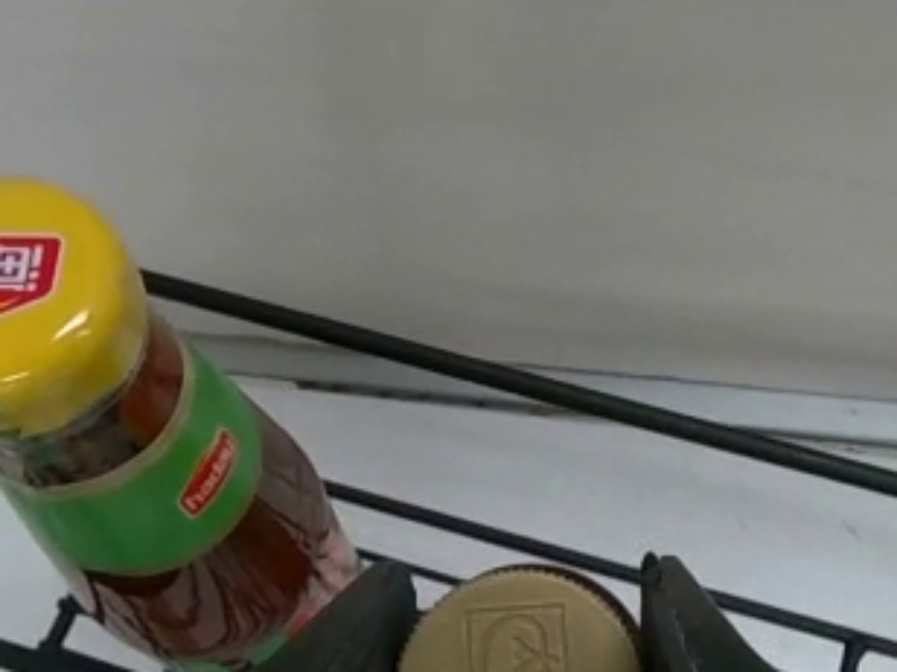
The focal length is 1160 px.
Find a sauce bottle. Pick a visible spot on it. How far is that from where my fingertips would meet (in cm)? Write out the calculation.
Where the fingertips would meet: at (530, 585), depth ~ 14.9 cm
Sauce bottle: at (187, 522), depth ~ 18.4 cm
Ahead = object depth - fingertip depth = 18.4 - 14.9 = 3.5 cm
Right of the fingertips ~ -5.6 cm
Down from the fingertips ~ -0.5 cm
Distance = sqrt(ahead**2 + right**2 + down**2) = sqrt(3.5**2 + (-5.6)**2 + (-0.5)**2) = 6.6 cm
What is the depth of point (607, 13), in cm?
32.7
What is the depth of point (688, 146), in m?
0.38
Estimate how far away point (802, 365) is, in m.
0.50
